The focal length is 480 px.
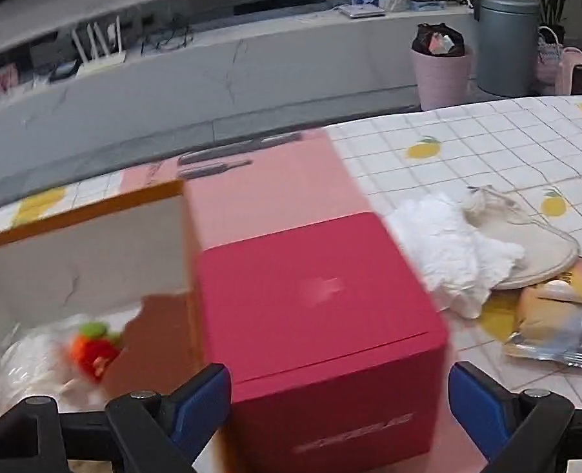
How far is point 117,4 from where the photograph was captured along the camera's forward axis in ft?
5.497

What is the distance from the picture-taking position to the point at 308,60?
5.622 feet

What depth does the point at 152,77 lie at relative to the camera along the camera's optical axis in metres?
1.638

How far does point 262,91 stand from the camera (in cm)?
175.3

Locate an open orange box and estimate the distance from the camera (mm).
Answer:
(66, 226), 377 mm

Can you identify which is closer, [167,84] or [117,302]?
[117,302]

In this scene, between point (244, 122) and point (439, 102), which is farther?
point (244, 122)

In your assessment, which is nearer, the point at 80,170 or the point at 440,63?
the point at 440,63

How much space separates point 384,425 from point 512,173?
1.287ft

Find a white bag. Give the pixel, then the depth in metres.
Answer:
[28, 368], 0.316 metres

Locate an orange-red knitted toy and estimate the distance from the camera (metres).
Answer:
(92, 349), 0.341 metres

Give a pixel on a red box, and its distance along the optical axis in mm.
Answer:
(318, 317), 238 mm

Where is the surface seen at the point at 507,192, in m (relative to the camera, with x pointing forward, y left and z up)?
(0.496, -0.237, 0.051)

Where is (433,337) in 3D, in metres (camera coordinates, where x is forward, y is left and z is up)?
(0.217, -0.067, -0.047)

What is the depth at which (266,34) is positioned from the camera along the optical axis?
5.356ft

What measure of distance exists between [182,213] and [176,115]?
4.775 ft

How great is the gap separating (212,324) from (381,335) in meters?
0.086

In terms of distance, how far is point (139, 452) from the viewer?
74 mm

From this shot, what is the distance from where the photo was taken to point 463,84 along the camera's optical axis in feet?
4.936

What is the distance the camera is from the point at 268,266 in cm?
27.6

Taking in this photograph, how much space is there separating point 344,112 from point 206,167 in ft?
3.893
